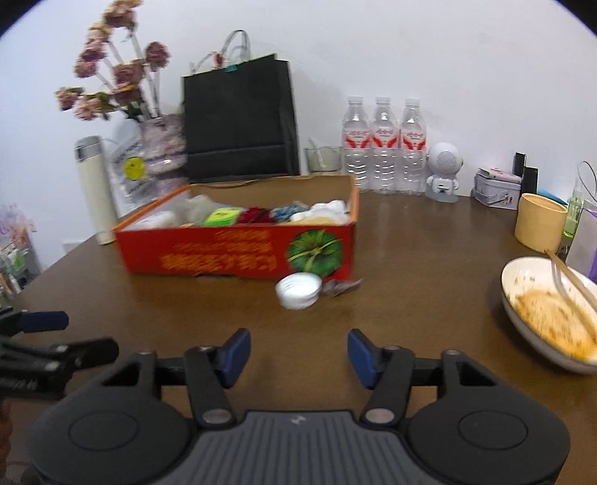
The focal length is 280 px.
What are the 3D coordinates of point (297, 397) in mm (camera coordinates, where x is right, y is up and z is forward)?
(-1, -92, 184)

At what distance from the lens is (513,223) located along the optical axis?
1.414 feet

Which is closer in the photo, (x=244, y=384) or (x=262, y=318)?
(x=244, y=384)

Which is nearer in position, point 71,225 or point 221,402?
point 221,402

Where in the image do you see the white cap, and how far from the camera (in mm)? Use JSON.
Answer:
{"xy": [299, 290], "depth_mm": 273}

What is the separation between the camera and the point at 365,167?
0.586 metres

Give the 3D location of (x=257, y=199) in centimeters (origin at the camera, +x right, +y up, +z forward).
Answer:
(-7.8, 13.1, 50.0)

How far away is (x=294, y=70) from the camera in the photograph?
527 millimetres

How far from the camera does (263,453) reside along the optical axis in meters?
0.045

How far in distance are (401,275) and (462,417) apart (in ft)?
0.901

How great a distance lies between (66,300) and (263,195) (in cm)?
38.8

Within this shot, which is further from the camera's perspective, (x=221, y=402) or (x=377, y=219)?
(x=377, y=219)

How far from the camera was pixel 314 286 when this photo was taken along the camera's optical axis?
0.274 metres

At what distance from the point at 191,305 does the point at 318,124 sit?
0.516 meters

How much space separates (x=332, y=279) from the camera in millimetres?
298

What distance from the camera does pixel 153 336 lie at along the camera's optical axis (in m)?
0.247

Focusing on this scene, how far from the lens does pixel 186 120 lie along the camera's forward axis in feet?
1.772

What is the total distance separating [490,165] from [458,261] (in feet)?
1.369

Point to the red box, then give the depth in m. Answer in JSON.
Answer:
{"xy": [239, 257], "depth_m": 0.306}

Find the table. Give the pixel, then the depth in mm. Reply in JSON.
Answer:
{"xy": [410, 269], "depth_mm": 319}
